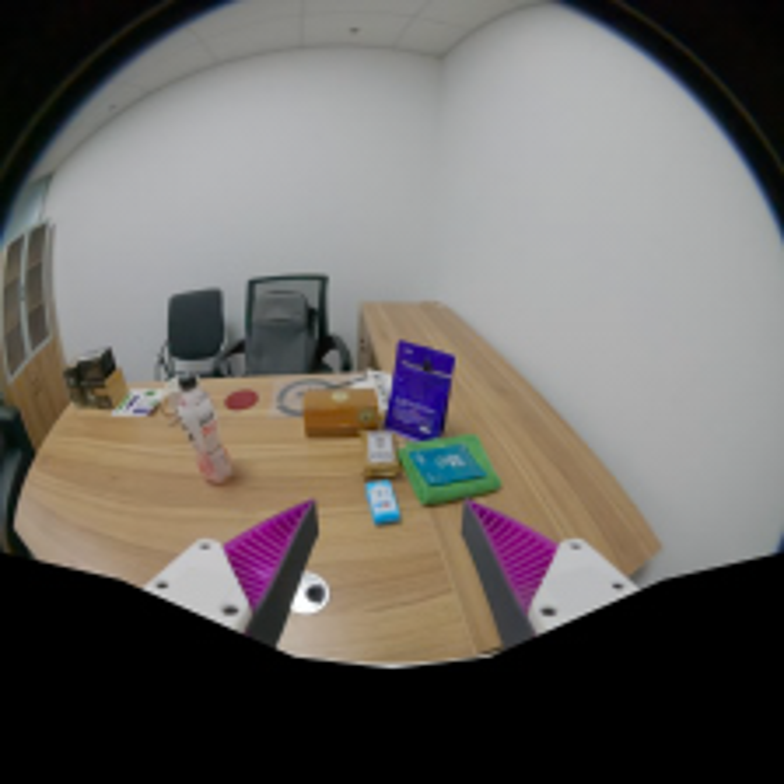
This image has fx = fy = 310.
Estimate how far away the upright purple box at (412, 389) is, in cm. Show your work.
Real span ≈ 10.7 cm
Opposite edges: (394, 387), (446, 395)
Apparent span = √((446 - 394)² + (395 - 387)²) = 53 px
Distance from the camera = focal length · real span / apparent span = 310 · 10.7 / 53 = 62.6 cm
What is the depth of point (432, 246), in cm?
171.2
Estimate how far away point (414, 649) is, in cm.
27.3
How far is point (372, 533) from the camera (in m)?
0.435
